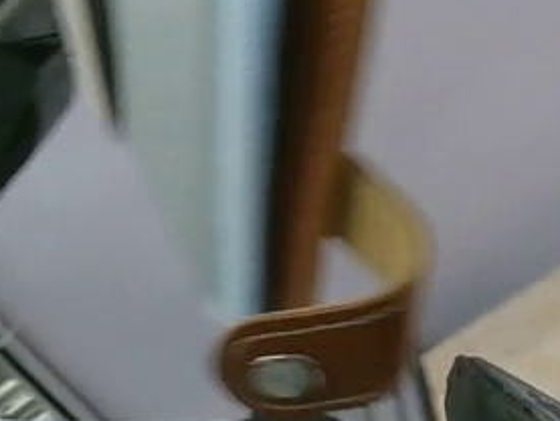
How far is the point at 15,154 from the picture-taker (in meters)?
0.384

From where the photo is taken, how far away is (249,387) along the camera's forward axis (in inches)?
5.05

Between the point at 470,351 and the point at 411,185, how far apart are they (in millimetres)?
146

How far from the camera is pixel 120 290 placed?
31.08 inches

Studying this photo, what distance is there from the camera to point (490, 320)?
0.716 m

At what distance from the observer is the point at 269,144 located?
12.9 centimetres

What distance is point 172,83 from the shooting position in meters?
0.146

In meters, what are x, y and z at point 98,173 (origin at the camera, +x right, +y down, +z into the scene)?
(-0.158, -0.032, 0.747)

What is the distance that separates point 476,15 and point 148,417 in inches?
18.59

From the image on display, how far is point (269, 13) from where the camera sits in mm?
111

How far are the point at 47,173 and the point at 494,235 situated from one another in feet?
1.273

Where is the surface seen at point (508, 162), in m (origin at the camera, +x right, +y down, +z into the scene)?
(0.186, -0.038, 0.739)

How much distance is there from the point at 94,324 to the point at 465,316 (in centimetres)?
34.0

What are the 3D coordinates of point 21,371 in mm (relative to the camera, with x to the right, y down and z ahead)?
(-243, 151, 797)

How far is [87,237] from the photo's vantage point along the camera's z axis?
771 millimetres

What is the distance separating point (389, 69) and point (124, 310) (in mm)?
319

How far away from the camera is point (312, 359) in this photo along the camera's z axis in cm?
12.4
